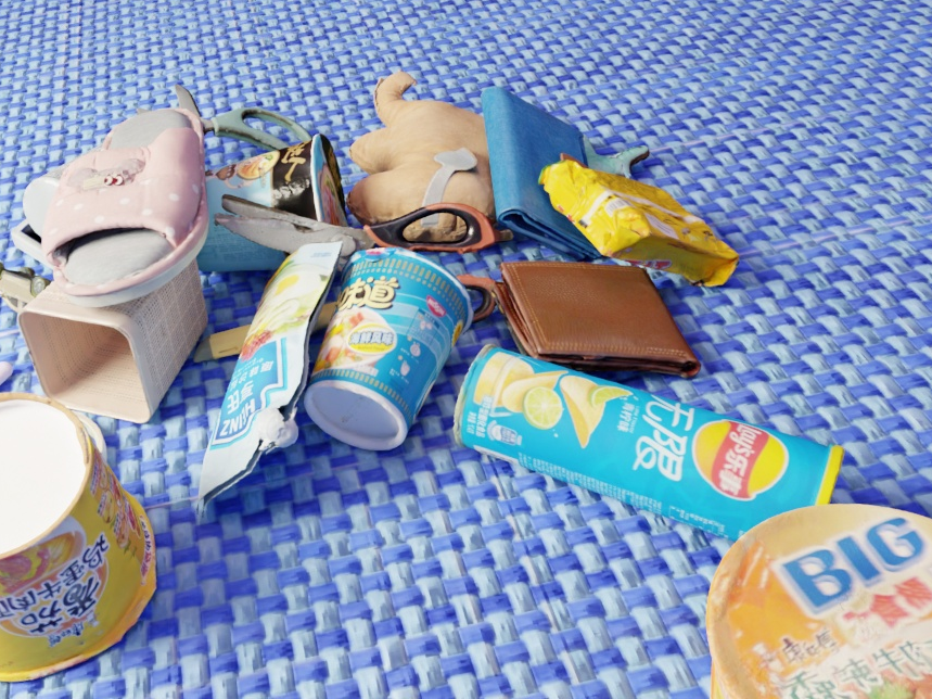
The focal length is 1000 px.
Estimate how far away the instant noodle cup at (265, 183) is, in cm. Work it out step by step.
Opposite edges: (208, 202), (344, 202)
Actual size across the view ≈ 10.8 cm
Size in the image = 344 − 208 = 136 px
Distance = focal length × actual size / size in the image = 1000 × 10.8 / 136 = 79.4 cm
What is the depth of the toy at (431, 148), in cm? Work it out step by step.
Opposite edges: (400, 71), (400, 217)
Actual size across the view ≈ 12.5 cm
Size in the image = 217 − 71 = 146 px
Distance = focal length × actual size / size in the image = 1000 × 12.5 / 146 = 85.6 cm
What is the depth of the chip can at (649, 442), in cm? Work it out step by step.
Opposite edges: (456, 398), (826, 504)
Actual size across the view ≈ 22.9 cm
Size in the image = √((826 − 456)² + (504 − 398)²) = 385 px
Distance = focal length × actual size / size in the image = 1000 × 22.9 / 385 = 59.5 cm
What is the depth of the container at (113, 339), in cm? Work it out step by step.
Opposite edges: (18, 323), (207, 323)
Actual size across the view ≈ 13.6 cm
Size in the image = 207 − 18 = 189 px
Distance = focal length × actual size / size in the image = 1000 × 13.6 / 189 = 72.0 cm
